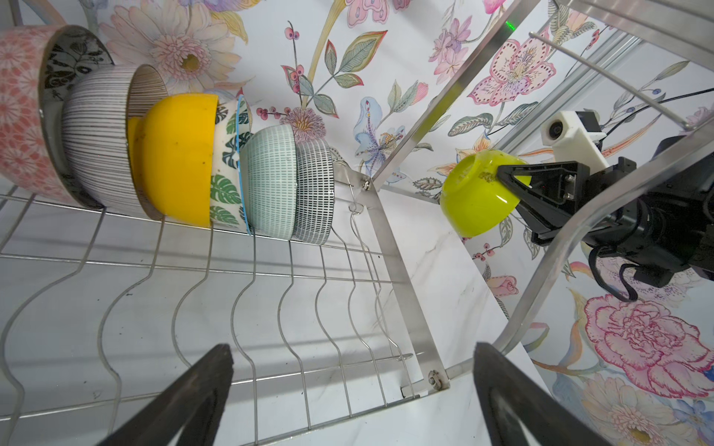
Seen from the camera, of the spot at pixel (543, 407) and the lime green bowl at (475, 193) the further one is the lime green bowl at (475, 193).
